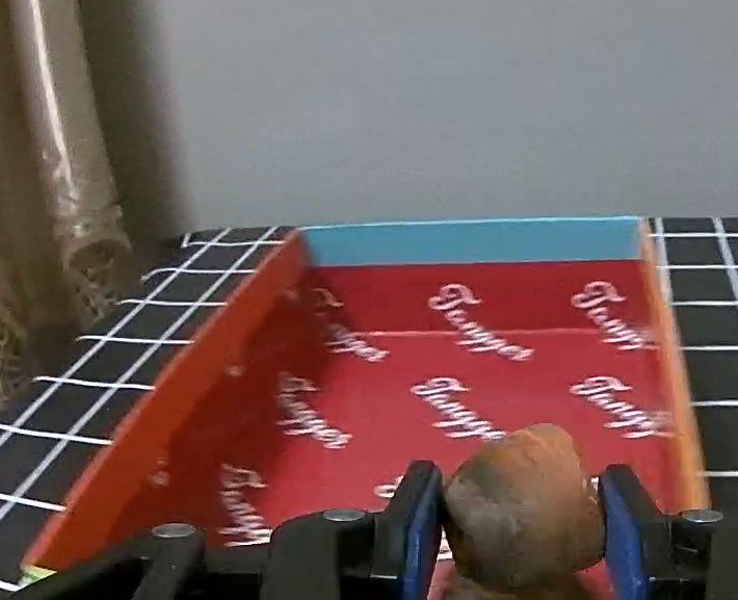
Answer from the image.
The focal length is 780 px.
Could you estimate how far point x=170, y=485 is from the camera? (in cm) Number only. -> 25.7
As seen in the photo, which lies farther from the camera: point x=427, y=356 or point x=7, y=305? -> point x=7, y=305
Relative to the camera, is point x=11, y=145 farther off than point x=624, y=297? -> yes
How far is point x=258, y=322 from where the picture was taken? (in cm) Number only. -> 33.7
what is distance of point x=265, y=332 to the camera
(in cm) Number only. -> 34.1
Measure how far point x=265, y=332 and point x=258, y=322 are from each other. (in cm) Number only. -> 0.6
